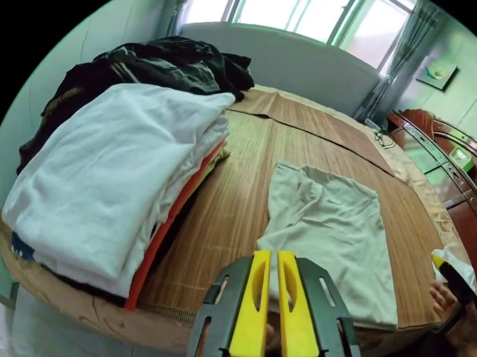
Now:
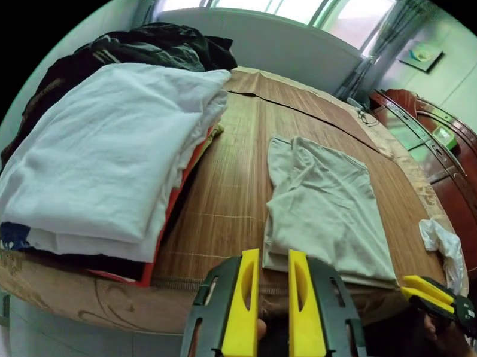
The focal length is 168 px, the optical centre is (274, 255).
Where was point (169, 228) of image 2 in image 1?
[160, 257]
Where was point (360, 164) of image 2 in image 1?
[371, 192]
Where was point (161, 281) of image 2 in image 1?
[147, 307]
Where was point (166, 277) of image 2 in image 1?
[152, 304]
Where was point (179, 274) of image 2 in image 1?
[164, 302]
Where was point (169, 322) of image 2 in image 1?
[155, 341]
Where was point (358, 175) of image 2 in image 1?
[367, 204]
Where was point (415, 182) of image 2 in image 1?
[430, 208]
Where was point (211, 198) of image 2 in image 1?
[205, 227]
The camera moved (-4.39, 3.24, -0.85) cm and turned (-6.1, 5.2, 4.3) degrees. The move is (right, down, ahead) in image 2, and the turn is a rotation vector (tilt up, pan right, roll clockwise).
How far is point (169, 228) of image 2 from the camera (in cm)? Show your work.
In image 1: (160, 257)
Lens distortion: too large to triangulate
Estimated depth ~ 23.5 cm
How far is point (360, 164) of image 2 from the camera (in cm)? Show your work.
In image 1: (371, 192)
Lens distortion: too large to triangulate
Estimated depth ~ 48.8 cm
